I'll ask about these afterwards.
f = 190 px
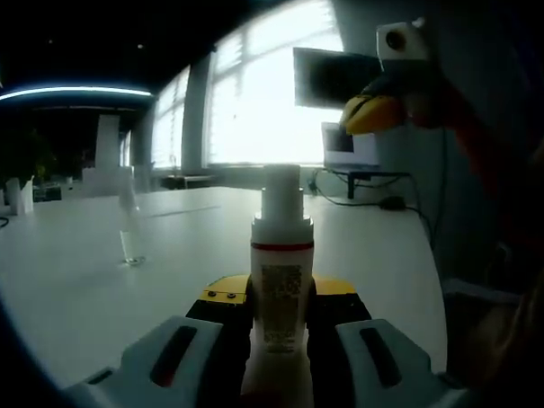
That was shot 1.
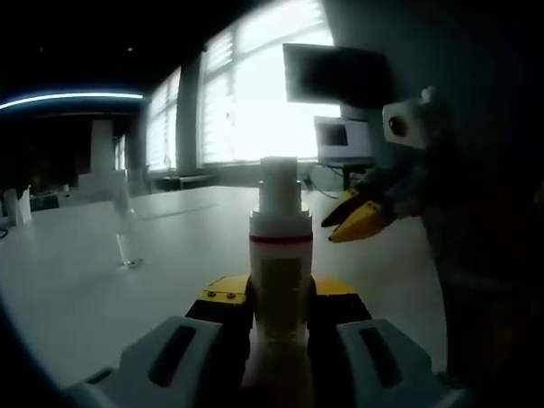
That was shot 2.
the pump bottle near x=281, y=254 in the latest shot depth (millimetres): 82
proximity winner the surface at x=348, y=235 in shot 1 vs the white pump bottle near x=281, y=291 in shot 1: white pump bottle near x=281, y=291 in shot 1
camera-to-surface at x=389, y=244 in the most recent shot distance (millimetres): 236
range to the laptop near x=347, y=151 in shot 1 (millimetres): 904
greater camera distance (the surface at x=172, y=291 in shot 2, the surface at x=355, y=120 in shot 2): surface at x=355, y=120 in shot 2
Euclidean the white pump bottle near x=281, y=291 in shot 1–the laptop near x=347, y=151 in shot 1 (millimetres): 960
